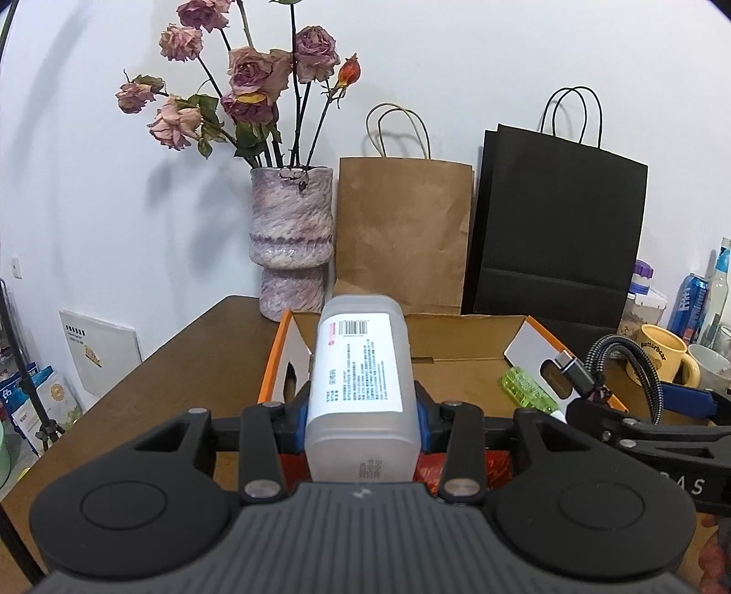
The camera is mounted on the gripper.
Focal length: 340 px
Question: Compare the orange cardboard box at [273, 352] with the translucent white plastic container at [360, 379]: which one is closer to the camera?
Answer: translucent white plastic container

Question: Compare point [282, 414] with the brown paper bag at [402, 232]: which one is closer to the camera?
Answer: point [282, 414]

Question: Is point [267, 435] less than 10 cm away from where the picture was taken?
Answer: yes

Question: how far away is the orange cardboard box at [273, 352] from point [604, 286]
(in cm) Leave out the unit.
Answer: 46

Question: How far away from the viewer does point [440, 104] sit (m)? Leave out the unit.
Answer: 0.47

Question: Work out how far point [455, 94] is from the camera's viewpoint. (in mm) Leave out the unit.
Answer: 462

